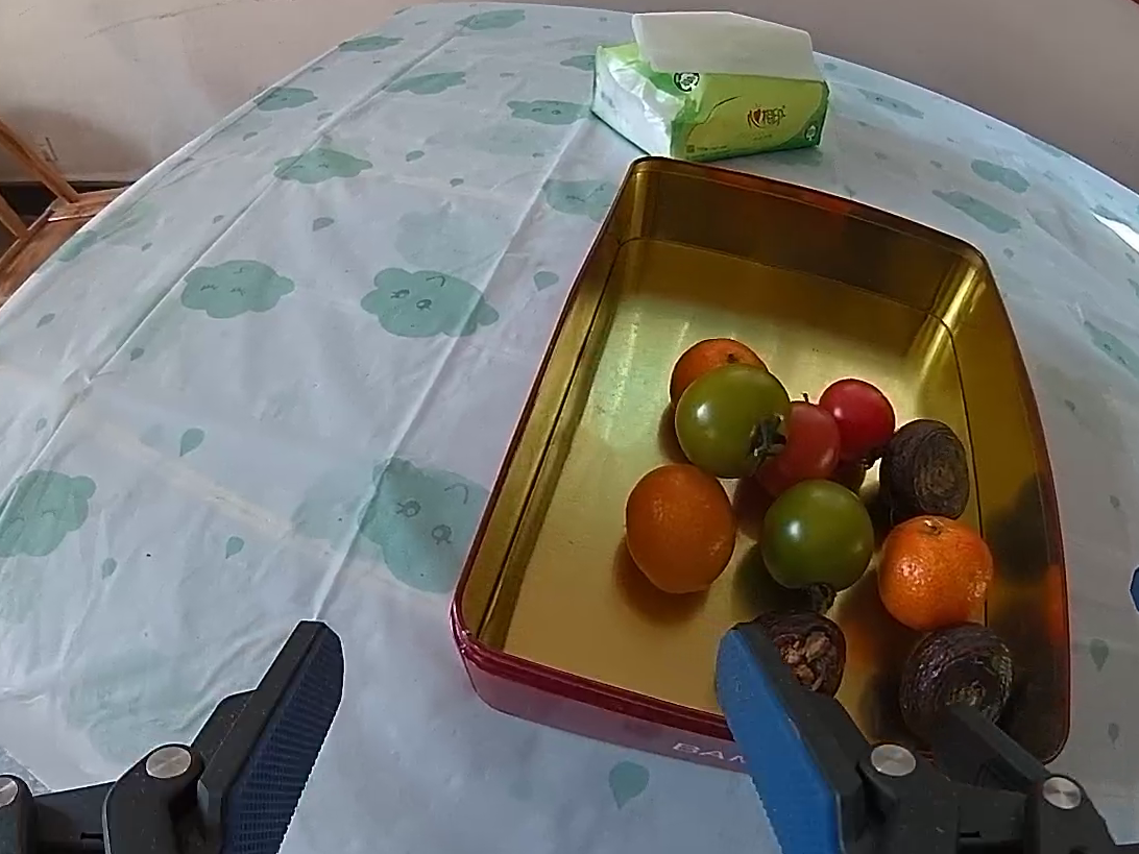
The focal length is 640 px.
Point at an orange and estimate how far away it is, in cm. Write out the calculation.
Position in the image: (680, 525)
Edge pixels: (680, 464), (680, 592)
Apparent size = 592 - 464 = 128 px
True size: about 3.9 cm
Depth = focal length * true size / apparent size = 640 * 3.9 / 128 = 19.5 cm
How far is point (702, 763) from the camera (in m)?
0.169
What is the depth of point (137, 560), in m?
0.208
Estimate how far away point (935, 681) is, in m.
0.155
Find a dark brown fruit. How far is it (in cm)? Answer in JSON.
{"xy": [959, 665], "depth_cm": 15.2}
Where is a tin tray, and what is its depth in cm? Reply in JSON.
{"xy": [825, 284], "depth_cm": 28.7}
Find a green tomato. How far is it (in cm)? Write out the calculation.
Position in the image: (732, 411)
Edge pixels: (702, 468), (752, 366)
Apparent size = sqrt((752 - 702)^2 + (468 - 366)^2) = 114 px
True size: about 3.5 cm
Depth = focal length * true size / apparent size = 640 * 3.5 / 114 = 19.6 cm
